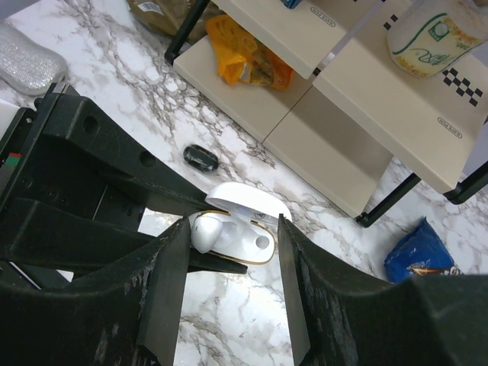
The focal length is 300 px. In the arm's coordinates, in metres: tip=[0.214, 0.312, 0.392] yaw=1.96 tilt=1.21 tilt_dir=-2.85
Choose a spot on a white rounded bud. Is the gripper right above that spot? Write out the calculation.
White rounded bud: at (204, 231)
Spot straight below the gripper: (228, 229)
Error right in the picture ≈ -0.013 m
Error up in the picture ≈ -0.002 m
Picture right, in the arm's axes = (cos(yaw), sin(yaw)) = (cos(1.96), sin(1.96)) = (-0.379, 0.925)
Picture up, in the arm's axes = (-sin(yaw), cos(yaw)) = (-0.925, -0.379)
Move = error right × picture right + error up × picture up = -0.013 × (-0.379, 0.925) + (-0.002) × (-0.925, -0.379) = (0.007, -0.011) m
Goal = tip + move = (0.214, 0.312) + (0.007, -0.011) = (0.221, 0.301) m
Length of the move = √(0.007² + (-0.011)²) = 0.013 m
Lined up (within 0.02 m)? 0.013 < 0.02, so yes
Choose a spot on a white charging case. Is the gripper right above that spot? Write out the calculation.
White charging case: at (244, 243)
Spot straight below the gripper: (228, 229)
Error right in the picture ≈ 0.011 m
Error up in the picture ≈ -0.005 m
Picture right, in the arm's axes = (cos(yaw), sin(yaw)) = (cos(1.96), sin(1.96)) = (-0.379, 0.925)
Picture up, in the arm's axes = (-sin(yaw), cos(yaw)) = (-0.925, -0.379)
Move = error right × picture right + error up × picture up = 0.011 × (-0.379, 0.925) + (-0.005) × (-0.925, -0.379) = (0.000, 0.012) m
Goal = tip + move = (0.214, 0.312) + (0.000, 0.012) = (0.214, 0.324) m
Length of the move = √(0.000² + 0.012²) = 0.012 m
Lined up (within 0.02 m)? 0.012 < 0.02, so yes
